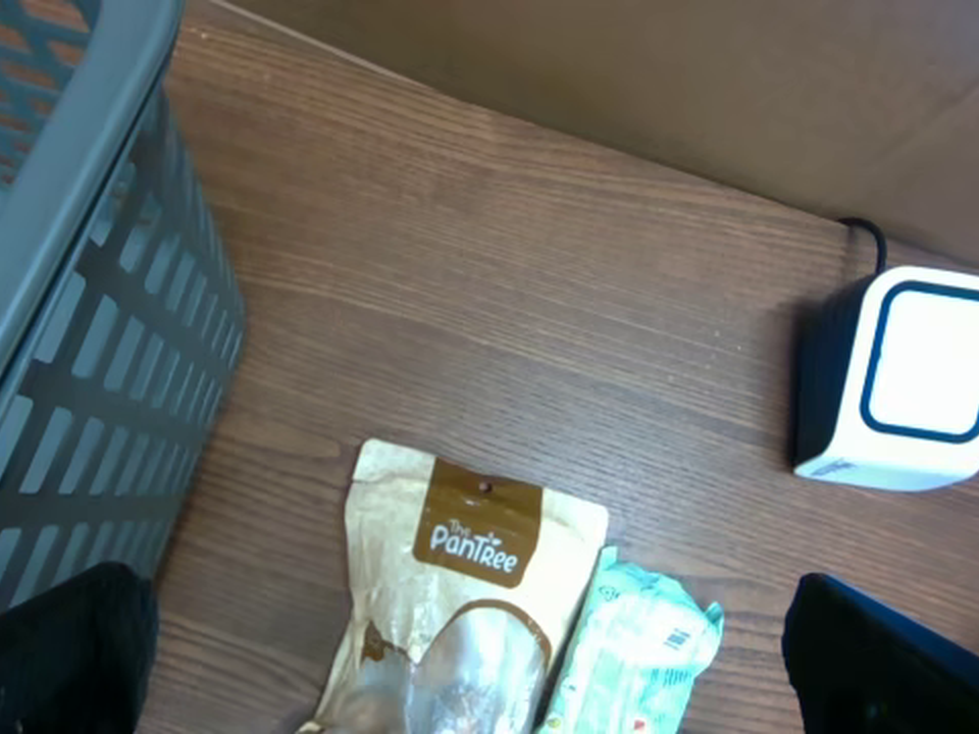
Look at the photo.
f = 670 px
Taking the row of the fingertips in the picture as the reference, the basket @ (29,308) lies above it.
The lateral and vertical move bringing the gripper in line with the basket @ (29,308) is 9cm to the left and 2cm up.
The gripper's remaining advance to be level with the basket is 6cm.
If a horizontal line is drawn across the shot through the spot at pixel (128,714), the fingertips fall above it.
